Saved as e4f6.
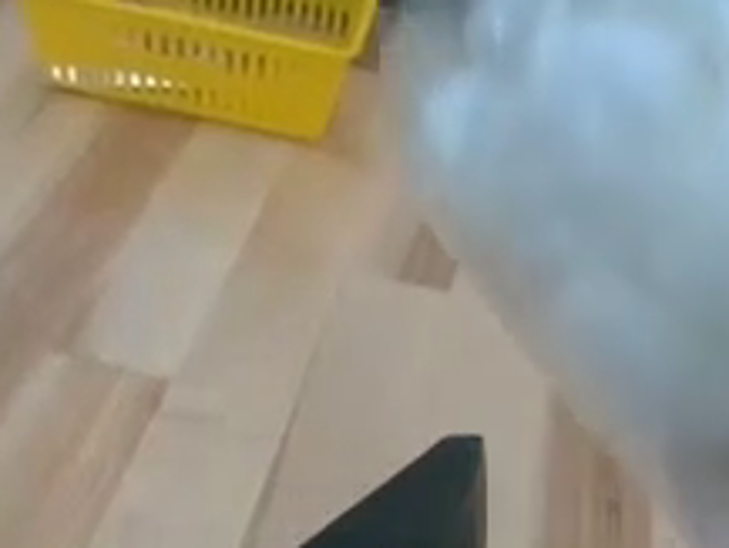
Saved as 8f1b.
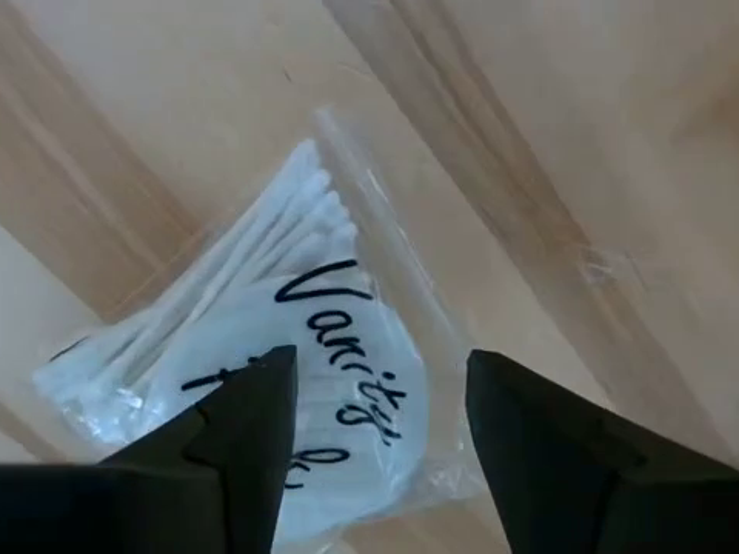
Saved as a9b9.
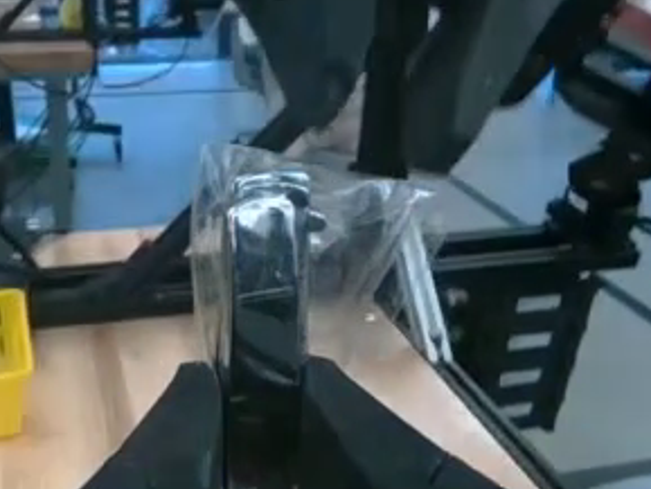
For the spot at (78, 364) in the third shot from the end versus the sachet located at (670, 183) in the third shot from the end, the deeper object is the spot at (78, 364) in the third shot from the end.
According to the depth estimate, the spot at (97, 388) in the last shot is 508 mm from the camera.
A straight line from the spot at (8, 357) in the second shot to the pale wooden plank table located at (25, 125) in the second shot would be 58 mm long.
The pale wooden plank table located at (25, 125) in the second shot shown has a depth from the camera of 105 mm.
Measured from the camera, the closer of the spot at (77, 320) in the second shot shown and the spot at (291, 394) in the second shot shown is the spot at (291, 394) in the second shot shown.
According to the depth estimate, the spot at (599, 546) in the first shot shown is 366 mm from the camera.
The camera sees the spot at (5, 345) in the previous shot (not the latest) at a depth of 119 mm.
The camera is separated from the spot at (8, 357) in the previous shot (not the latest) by 120 mm.
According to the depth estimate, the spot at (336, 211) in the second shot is 105 mm from the camera.
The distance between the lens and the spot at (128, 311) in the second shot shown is 121 mm.
